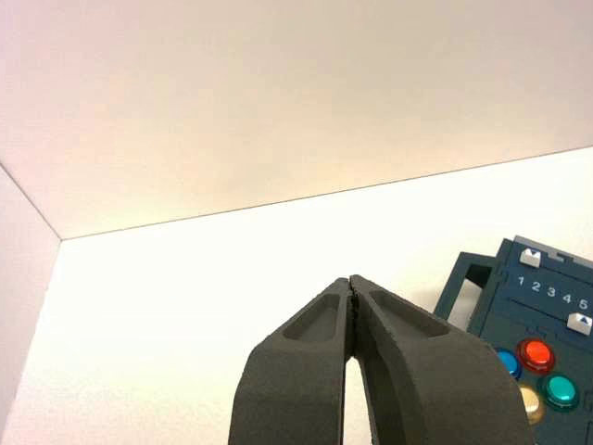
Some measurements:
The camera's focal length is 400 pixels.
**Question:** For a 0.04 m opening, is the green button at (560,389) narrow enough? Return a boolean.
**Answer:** true

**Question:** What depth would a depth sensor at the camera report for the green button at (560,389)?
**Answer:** about 0.332 m

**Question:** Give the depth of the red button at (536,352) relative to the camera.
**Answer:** about 0.354 m

